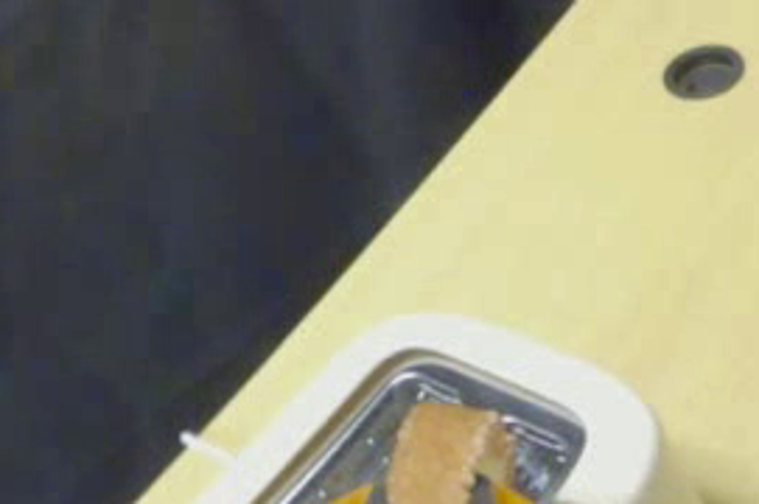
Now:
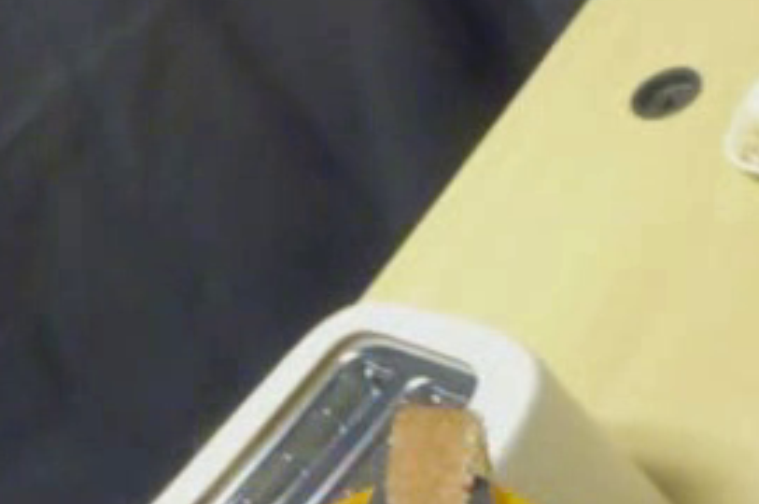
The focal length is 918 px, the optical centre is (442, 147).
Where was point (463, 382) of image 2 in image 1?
[558, 424]
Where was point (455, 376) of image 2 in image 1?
[543, 416]
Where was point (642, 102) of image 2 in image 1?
[676, 79]
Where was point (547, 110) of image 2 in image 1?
[567, 75]
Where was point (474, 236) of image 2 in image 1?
[485, 210]
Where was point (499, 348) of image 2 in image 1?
[614, 392]
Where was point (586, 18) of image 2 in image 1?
out of view
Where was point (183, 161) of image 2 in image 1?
[153, 94]
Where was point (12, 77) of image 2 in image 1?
out of view
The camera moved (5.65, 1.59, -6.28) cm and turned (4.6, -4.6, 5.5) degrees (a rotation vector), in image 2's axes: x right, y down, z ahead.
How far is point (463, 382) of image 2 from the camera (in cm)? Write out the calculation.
Same point in image 1: (558, 424)
Lens distortion: too large to triangulate
Depth ≈ 29.4 cm
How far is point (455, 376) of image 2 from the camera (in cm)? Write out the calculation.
Same point in image 1: (543, 416)
Lens distortion: too large to triangulate
Depth ≈ 29.7 cm
